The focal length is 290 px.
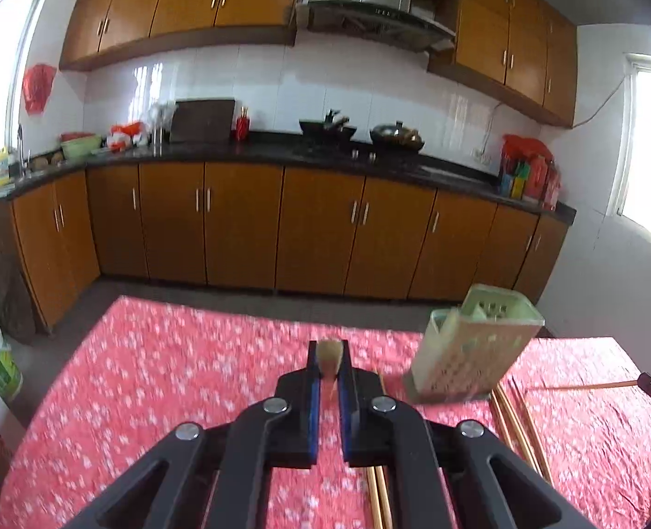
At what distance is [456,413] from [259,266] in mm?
1292

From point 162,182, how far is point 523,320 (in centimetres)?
148.0

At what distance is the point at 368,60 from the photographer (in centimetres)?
149.2

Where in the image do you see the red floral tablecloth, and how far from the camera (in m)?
(167, 372), 0.296 m

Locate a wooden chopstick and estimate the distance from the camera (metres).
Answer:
(329,358), 0.107 metres

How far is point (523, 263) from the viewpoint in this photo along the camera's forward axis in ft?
5.187

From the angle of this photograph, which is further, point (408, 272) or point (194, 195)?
point (408, 272)

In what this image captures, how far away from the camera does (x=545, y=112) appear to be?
4.426ft

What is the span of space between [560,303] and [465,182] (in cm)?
113.4

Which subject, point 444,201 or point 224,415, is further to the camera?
point 444,201

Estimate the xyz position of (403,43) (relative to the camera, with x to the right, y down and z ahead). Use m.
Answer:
(0.490, -1.420, 1.369)

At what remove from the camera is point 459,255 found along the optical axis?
5.006ft

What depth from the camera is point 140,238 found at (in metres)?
1.330

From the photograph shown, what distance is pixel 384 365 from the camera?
14.56 inches

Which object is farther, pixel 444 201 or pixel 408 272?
pixel 408 272

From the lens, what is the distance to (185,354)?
33.0cm

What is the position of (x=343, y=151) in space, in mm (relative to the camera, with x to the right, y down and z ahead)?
(94, -611, 1463)

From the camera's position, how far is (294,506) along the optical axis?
7.34 inches

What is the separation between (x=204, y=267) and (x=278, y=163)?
0.681m

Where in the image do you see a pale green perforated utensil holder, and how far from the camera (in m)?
[468,349], 0.268 m
